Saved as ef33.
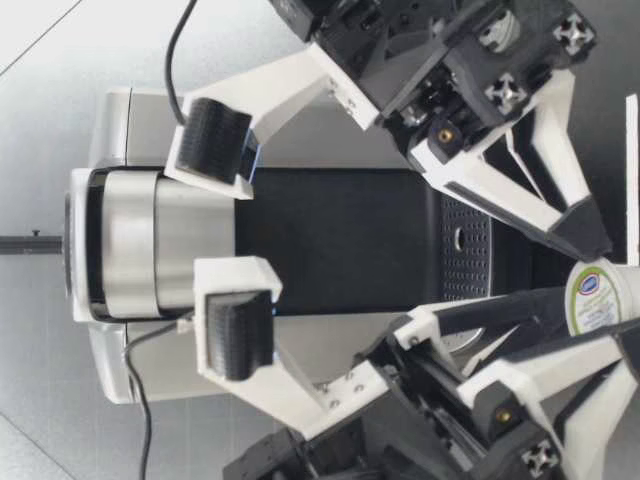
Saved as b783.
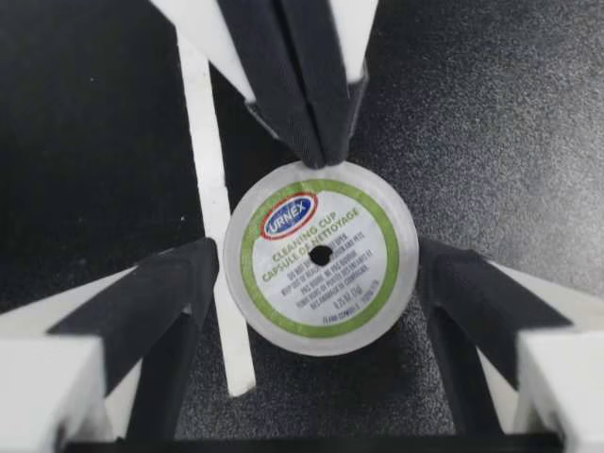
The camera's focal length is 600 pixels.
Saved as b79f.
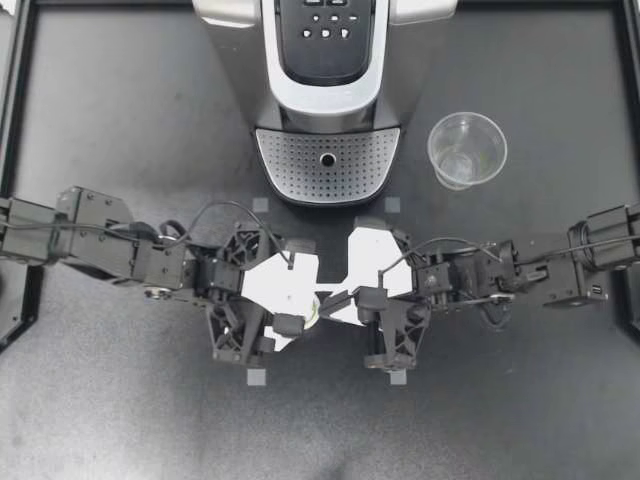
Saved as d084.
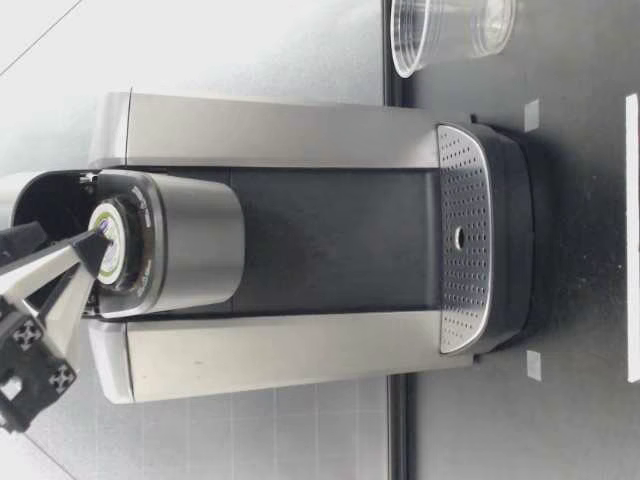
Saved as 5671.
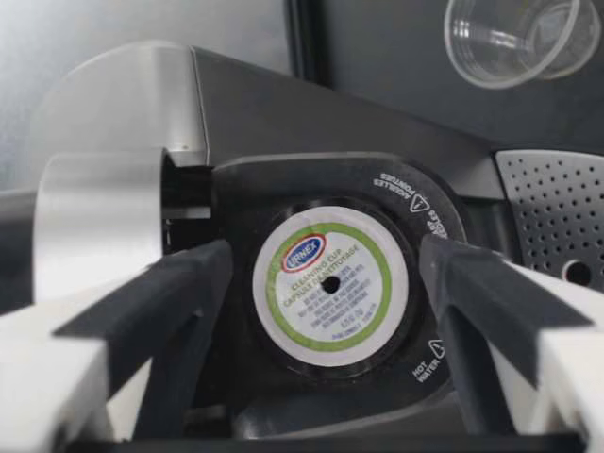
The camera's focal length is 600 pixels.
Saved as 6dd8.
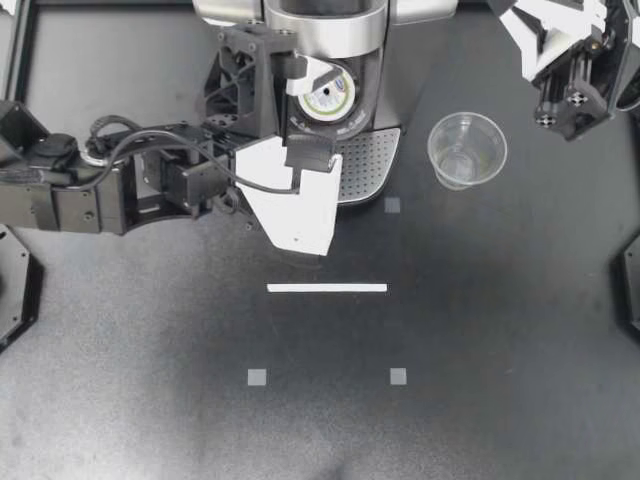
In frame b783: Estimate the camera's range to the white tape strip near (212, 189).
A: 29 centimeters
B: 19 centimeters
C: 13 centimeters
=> B
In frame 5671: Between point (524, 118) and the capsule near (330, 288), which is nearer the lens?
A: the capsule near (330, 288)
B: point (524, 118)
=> A
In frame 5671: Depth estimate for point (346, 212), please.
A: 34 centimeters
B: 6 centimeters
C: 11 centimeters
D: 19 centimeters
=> D
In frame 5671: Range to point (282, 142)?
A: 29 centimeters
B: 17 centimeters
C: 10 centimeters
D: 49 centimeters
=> A
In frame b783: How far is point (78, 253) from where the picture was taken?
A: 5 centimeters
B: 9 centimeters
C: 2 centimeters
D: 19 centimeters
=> D
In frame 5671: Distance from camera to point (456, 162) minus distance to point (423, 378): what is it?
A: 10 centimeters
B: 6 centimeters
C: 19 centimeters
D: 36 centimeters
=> C
